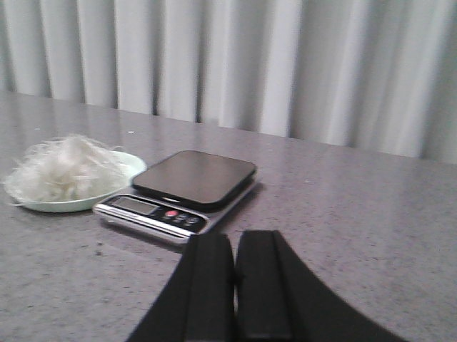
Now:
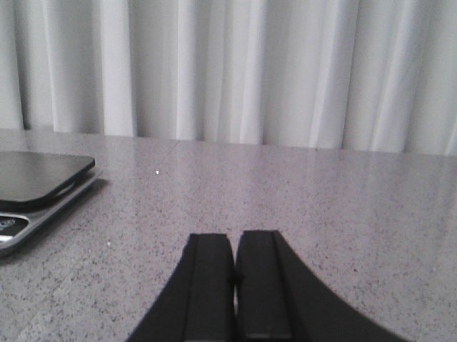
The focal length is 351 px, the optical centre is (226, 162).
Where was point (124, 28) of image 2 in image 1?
[290, 34]
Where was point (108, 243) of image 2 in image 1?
hidden
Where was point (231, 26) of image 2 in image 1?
[404, 30]
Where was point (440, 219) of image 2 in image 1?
out of view
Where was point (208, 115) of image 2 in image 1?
[364, 121]
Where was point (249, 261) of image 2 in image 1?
on the gripper
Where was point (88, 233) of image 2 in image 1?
hidden
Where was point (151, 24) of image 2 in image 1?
[316, 29]
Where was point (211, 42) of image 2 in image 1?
[377, 47]
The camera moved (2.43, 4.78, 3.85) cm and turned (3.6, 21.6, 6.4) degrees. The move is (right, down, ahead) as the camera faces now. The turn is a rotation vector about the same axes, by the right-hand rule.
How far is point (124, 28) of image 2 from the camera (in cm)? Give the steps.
Same point in image 1: (290, 34)
Lens distortion: small
Without the rotation = (290, 34) rotated by (-3.6, -21.6, -6.4) degrees = (143, 59)
Parallax in y = 59 − 28 = 31 px
Pixels from centre = 59 − 162 = -103 px
Depth = (focal length × move down − pixels from centre × move ahead) / parallax = (351 × 4.78 − (-103) × 3.85) / 31 = (1677.78 − (-396.55)) / 31 = 2074.33 / 31 = 66.9 cm
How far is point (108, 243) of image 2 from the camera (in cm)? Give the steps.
Same point in image 1: hidden, so can't triangulate
Estimated depth ≈ 33.8 cm
